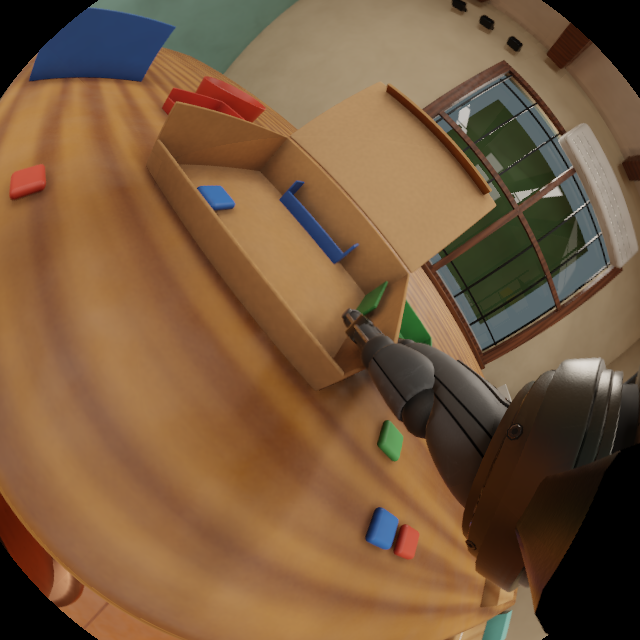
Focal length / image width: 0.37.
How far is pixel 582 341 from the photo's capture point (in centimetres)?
124.2

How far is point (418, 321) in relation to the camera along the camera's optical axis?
277 mm

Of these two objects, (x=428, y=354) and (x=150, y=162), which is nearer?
(x=428, y=354)

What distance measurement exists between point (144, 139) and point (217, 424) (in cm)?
25.5

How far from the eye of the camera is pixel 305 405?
0.133m

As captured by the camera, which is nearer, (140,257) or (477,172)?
(140,257)

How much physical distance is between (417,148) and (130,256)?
0.956 ft

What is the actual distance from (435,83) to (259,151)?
2.063 metres

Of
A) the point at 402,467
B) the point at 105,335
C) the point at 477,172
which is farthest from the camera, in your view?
the point at 477,172

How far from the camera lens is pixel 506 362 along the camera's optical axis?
1717mm

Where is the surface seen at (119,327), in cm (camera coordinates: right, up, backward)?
(-8.9, -0.3, -7.7)

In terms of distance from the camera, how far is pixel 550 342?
143.6 centimetres

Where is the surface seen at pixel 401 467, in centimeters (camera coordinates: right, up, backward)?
(6.9, -12.6, -16.4)

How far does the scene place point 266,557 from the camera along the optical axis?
0.215 ft

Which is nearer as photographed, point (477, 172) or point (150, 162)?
point (150, 162)

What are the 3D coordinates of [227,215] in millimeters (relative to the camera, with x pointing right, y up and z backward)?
(-73, 83, -164)

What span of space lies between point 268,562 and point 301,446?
6.8cm

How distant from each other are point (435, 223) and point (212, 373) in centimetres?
25.4

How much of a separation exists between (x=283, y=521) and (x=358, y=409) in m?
0.099

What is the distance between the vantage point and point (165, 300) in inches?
3.98

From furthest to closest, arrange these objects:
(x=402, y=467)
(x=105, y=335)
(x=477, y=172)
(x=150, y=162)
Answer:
1. (x=477, y=172)
2. (x=402, y=467)
3. (x=150, y=162)
4. (x=105, y=335)

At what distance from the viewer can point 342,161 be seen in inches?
8.69

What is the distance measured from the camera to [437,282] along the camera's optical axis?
65.27 inches
